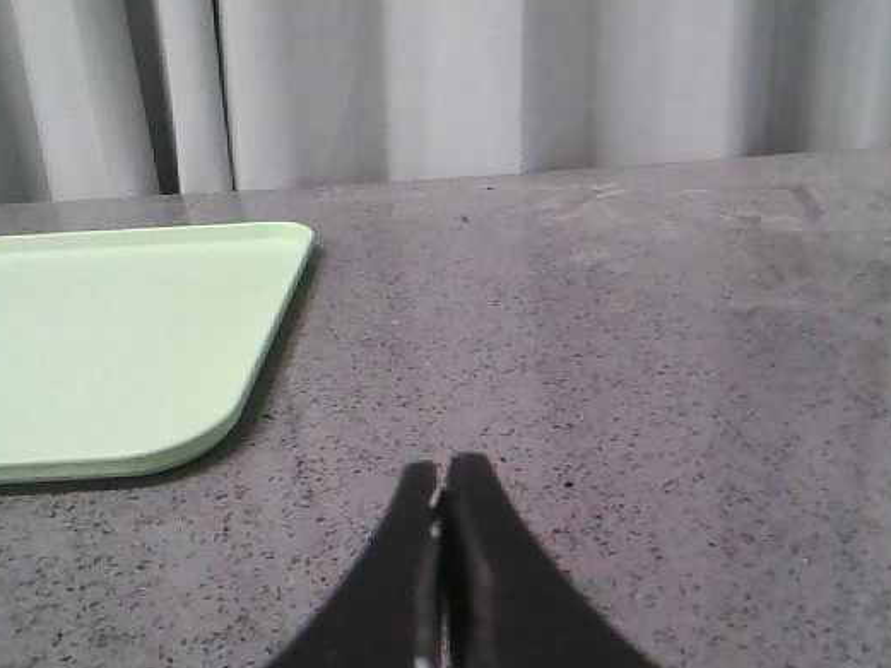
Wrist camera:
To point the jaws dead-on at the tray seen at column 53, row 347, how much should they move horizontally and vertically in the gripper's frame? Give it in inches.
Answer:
left: 7.5, down: 3.8
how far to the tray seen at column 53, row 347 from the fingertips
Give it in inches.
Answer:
13.7
